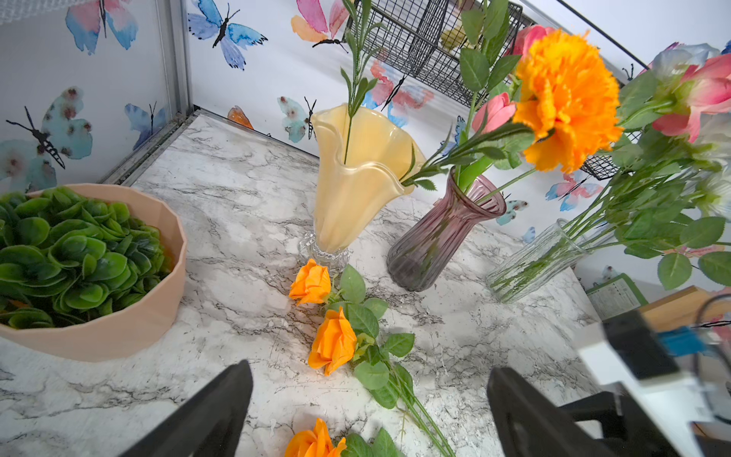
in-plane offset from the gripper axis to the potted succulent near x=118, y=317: left 19.5 cm; down 5.7 cm
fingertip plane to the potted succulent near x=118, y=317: 8.8 cm
